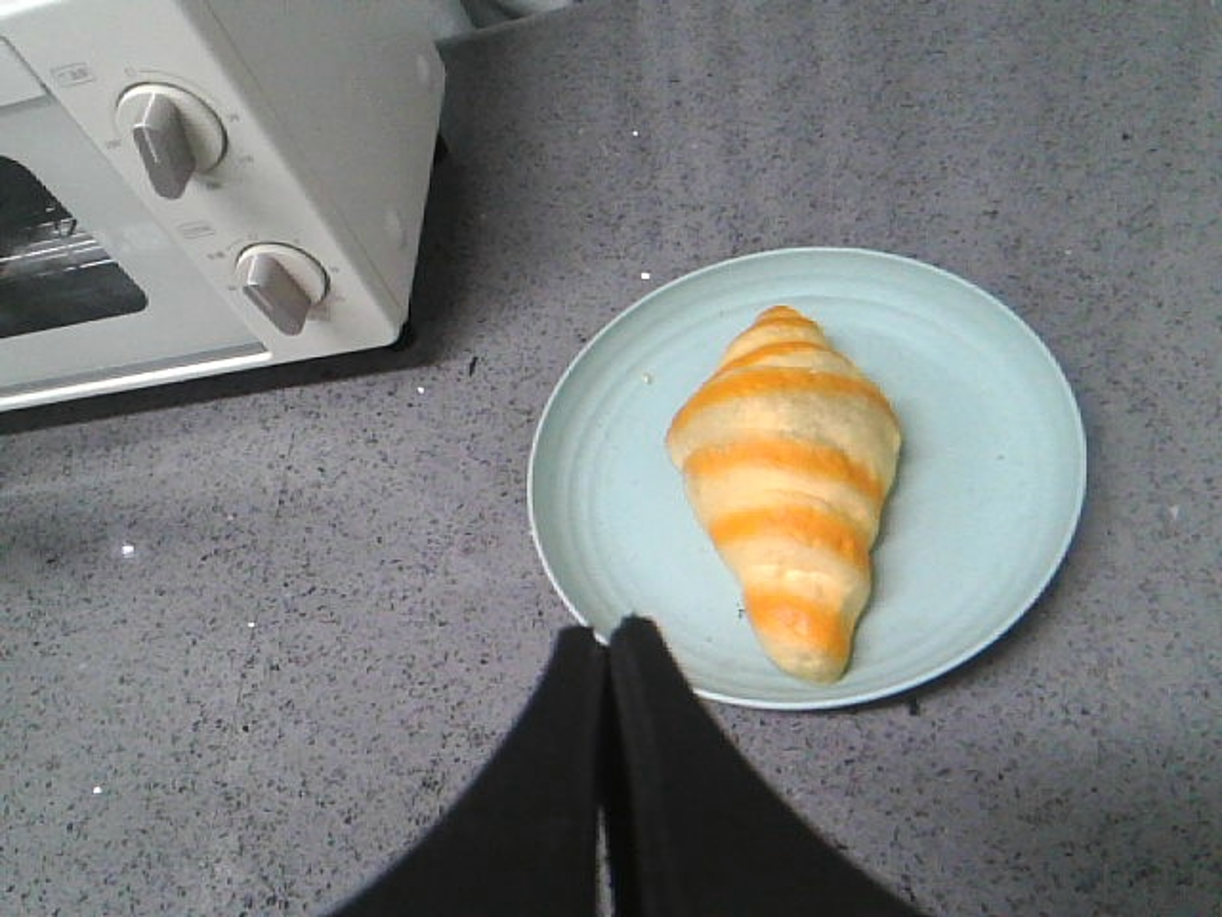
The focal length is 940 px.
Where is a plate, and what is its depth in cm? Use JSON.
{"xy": [990, 482], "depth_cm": 34.0}
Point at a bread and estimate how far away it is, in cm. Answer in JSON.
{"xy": [783, 447], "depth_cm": 31.9}
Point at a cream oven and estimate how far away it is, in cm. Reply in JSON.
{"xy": [218, 161], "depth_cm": 33.9}
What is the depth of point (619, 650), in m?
0.103
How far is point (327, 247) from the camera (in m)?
0.377
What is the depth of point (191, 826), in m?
0.345
